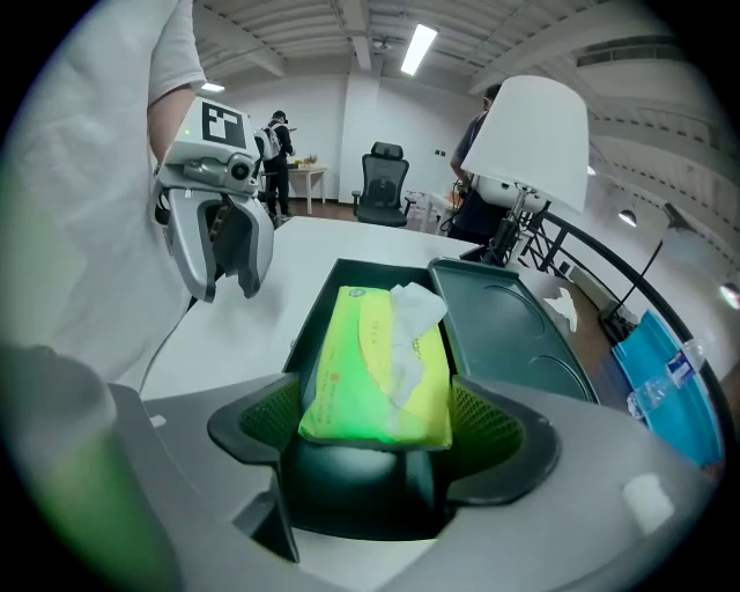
the yellow-green tissue pack at 376,371 depth	0.09 m.
true distance the point at 331,206 to the yellow-green tissue pack at 376,371	4.16 m.
farther object (the point at 335,157 | the point at 532,326)	The point at 335,157.
measured distance the point at 409,183 to the point at 347,268	3.97 m.
Distance (the point at 309,140, the point at 532,326)	4.53 m.
